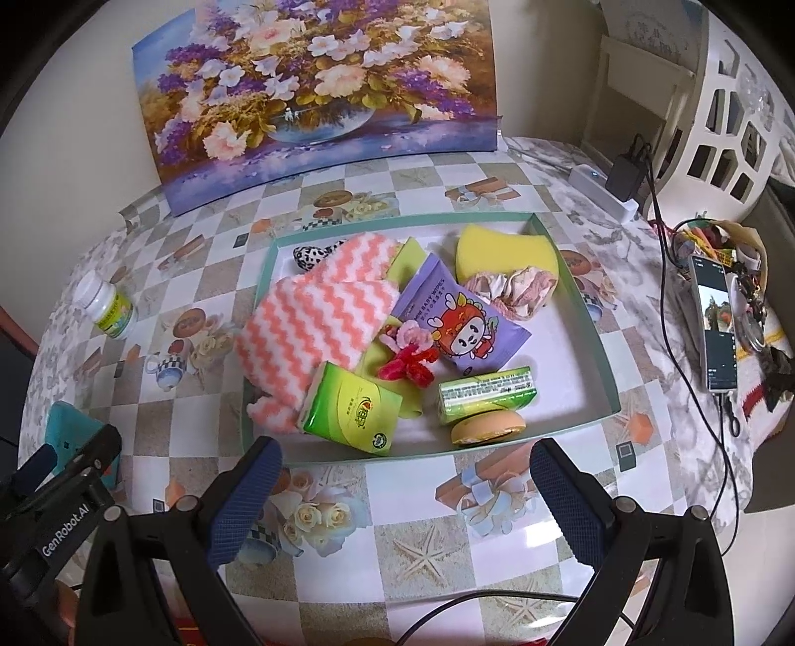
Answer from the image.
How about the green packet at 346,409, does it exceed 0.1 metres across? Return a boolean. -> false
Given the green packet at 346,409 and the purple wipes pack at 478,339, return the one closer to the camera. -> The green packet, it seems.
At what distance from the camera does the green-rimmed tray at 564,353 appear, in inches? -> Its depth is about 9.7 inches.
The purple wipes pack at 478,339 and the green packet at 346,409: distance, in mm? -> Close to 107 millimetres.
